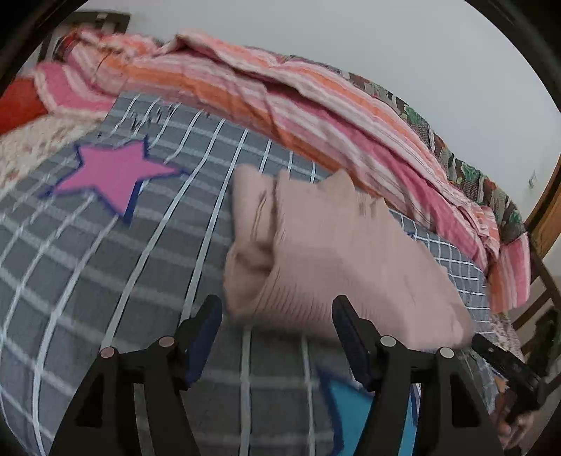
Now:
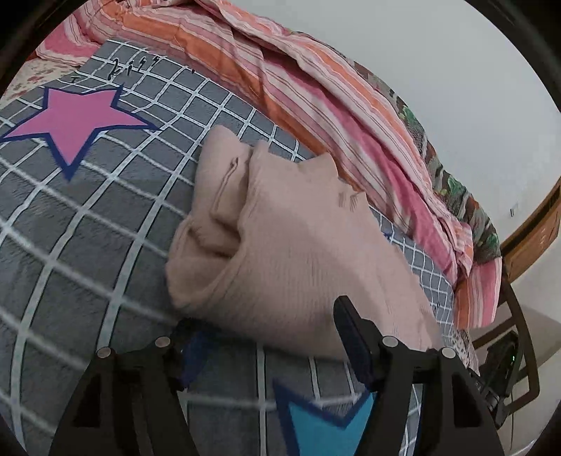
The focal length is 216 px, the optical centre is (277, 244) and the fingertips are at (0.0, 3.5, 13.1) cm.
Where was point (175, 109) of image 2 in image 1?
[200, 154]
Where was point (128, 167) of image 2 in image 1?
[176, 209]
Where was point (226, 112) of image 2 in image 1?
[245, 150]
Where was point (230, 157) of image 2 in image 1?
[258, 191]
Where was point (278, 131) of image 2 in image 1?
[295, 158]
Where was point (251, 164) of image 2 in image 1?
[277, 194]
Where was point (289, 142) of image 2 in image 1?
[307, 166]
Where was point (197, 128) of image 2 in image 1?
[223, 168]
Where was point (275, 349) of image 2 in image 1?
[317, 339]
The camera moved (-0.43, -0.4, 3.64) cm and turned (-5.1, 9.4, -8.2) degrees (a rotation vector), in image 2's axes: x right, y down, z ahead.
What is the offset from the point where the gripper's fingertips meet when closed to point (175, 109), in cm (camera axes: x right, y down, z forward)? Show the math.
Match in image 1: (200, 154)
Lens distortion: too large to triangulate
Depth ≈ 20.9 cm
Right of the camera ≈ -12.8 cm
Down from the camera ≈ -16.8 cm
From the fingertips = (right, down, depth) - fingertips = (-12.8, -16.8, 20.9) - (0.0, 3.5, 13.1) = (-12.8, -20.3, 7.8) cm
If I closed now, would that point be between the fingertips? no
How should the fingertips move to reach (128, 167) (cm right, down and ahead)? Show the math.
Match in image 1: (176, 209)
Lens distortion: too large to triangulate
Depth ≈ 12.6 cm
Right of the camera ≈ -11.2 cm
Down from the camera ≈ -5.8 cm
From the fingertips = (right, down, depth) - fingertips = (-11.2, -5.8, 12.6) - (0.0, 3.5, 13.1) = (-11.2, -9.3, -0.5) cm
If I closed now, would that point be between the fingertips? no
